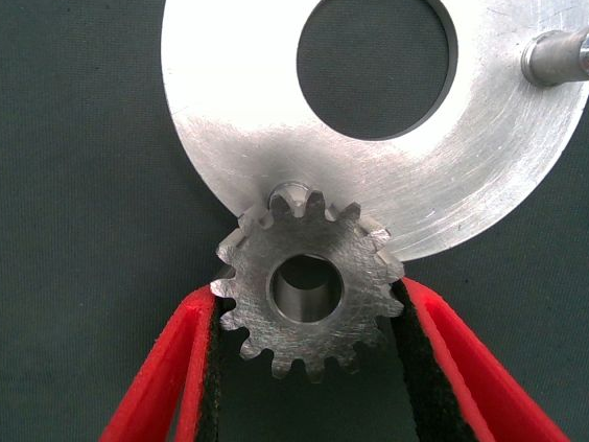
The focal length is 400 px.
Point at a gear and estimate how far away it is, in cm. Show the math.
Pixel: (309, 324)
Opposite edges: (243, 357), (361, 220)
Size in pixels = √((361 − 243)² + (357 − 220)²) = 181 px
Actual size ≈ 3.9 cm
Distance = focal length × actual size / size in pixels = 400 × 3.9 / 181 = 8.6 cm
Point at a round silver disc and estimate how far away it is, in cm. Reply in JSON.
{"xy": [440, 181], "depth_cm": 13.1}
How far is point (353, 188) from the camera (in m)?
0.133
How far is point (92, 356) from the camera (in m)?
0.158
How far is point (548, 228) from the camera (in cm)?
14.1
